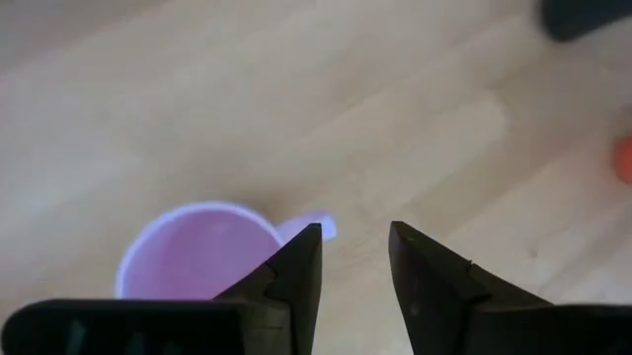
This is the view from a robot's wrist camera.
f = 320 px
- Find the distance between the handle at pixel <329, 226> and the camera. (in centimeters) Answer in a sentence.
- In this image, the depth of the handle at pixel <329, 226> is roughly 27.2 cm.
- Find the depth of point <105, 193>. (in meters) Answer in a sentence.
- Point <105, 193> appears at a camera distance of 0.234 m.
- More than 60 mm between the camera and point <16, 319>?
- No.
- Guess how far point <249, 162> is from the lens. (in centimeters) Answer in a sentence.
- Along the camera's viewing axis, point <249, 162> is 25.7 cm out.
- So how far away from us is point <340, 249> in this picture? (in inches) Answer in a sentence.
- The distance from the camera to point <340, 249> is 10.8 in.
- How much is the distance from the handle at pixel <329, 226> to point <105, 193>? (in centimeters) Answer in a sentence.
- The vector from the handle at pixel <329, 226> to point <105, 193> has a length of 17.3 cm.
